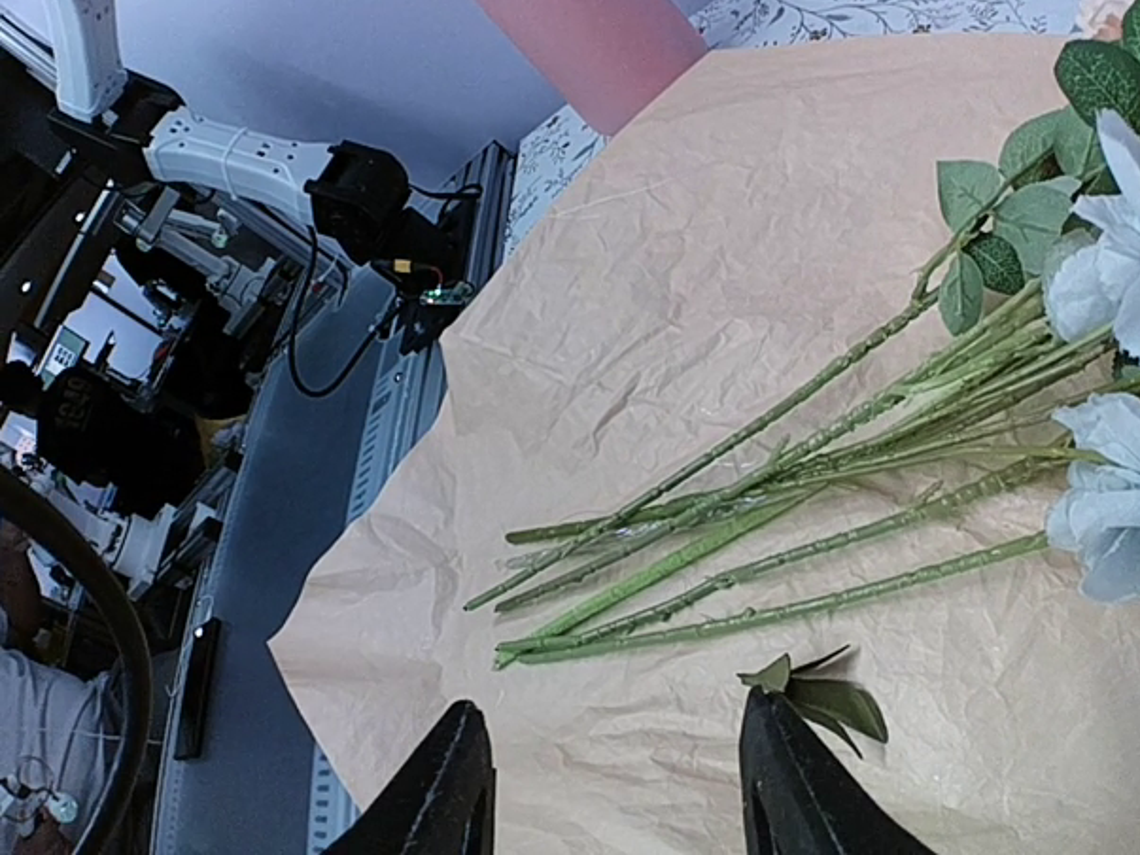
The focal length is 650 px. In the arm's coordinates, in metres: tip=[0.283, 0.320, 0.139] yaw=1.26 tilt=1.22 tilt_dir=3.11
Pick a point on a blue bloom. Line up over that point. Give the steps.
Blue bloom: at (1131, 515)
Going straight down, the gripper lands at: (859, 760)
Error right in the picture ≈ 0.096 m
Error up in the picture ≈ 0.033 m
Picture right, in the arm's axes = (cos(yaw), sin(yaw)) = (cos(1.26), sin(1.26)) = (0.306, 0.952)
Picture up, in the arm's axes = (-sin(yaw), cos(yaw)) = (-0.952, 0.306)
Move = error right × picture right + error up × picture up = 0.096 × (0.306, 0.952) + 0.033 × (-0.952, 0.306) = (-0.002, 0.101) m
New position = tip + move = (0.283, 0.320) + (-0.002, 0.101) = (0.281, 0.421) m
Distance to move = √((-0.002)² + 0.101²) = 0.101 m
Lined up before moving (within 0.02 m)? 0.101 ≥ 0.02, so no
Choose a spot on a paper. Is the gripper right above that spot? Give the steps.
Paper: at (753, 222)
Going straight down, the gripper lands at: (859, 760)
Error right in the picture ≈ 0.009 m, after correcting for the viewing angle (in raw pixels, the point is left of the landing spot)
Error up in the picture ≈ 0.252 m
Picture right, in the arm's axes = (cos(yaw), sin(yaw)) = (cos(1.26), sin(1.26)) = (0.306, 0.952)
Picture up, in the arm's axes = (-sin(yaw), cos(yaw)) = (-0.952, 0.306)
Move = error right × picture right + error up × picture up = 0.009 × (0.306, 0.952) + 0.252 × (-0.952, 0.306) = (-0.237, 0.086) m
New position = tip + move = (0.283, 0.320) + (-0.237, 0.086) = (0.046, 0.406) m
Distance to move = √((-0.237)² + 0.086²) = 0.252 m
Lined up (within 0.02 m)? 0.252 ≥ 0.02, so no
